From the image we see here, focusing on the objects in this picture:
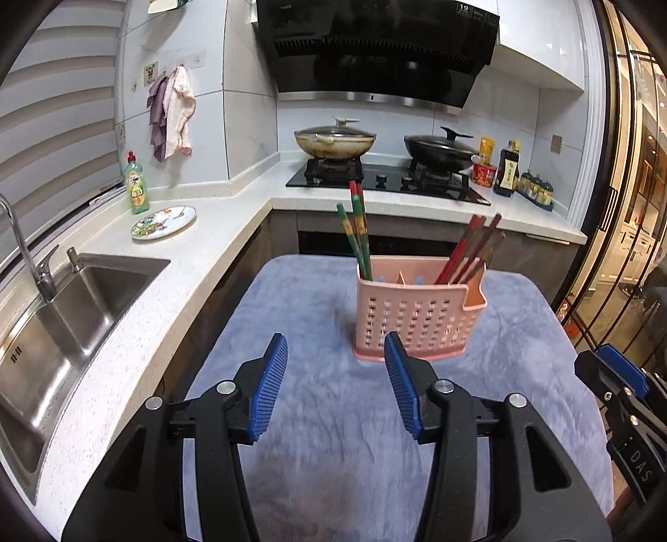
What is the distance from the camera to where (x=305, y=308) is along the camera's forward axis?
46.1 cm

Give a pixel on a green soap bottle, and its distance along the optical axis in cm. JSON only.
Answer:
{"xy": [136, 186], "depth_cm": 64.0}

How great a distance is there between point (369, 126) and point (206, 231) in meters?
0.96

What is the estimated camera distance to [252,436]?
0.200ft

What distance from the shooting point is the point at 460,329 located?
0.33 meters

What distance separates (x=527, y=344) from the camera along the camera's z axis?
0.36 meters

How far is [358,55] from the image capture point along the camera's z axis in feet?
2.58

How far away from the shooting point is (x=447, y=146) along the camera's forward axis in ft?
2.60

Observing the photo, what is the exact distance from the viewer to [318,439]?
0.27 m

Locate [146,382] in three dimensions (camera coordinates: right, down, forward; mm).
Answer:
(-249, 149, 247)

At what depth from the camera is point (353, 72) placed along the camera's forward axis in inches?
34.32

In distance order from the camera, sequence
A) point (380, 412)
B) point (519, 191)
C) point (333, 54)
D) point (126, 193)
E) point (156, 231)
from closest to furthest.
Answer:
1. point (380, 412)
2. point (156, 231)
3. point (126, 193)
4. point (333, 54)
5. point (519, 191)

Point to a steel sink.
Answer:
[63,325]

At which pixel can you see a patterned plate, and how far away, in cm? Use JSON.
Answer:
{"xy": [164, 222], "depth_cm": 59.1}

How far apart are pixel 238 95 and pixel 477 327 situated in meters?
0.95

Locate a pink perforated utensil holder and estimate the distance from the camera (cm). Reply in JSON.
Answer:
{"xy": [417, 317], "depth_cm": 31.2}

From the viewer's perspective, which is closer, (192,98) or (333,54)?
(192,98)

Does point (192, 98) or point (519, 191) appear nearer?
point (192, 98)

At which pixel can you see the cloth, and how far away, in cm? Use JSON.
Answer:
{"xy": [325, 417], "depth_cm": 29.1}

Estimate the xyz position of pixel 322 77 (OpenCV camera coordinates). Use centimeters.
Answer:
(-5.5, -85.5, 90.4)

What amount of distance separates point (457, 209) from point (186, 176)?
918 mm

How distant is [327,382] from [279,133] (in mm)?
1229

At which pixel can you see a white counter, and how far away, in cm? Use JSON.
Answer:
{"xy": [188, 267], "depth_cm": 44.0}
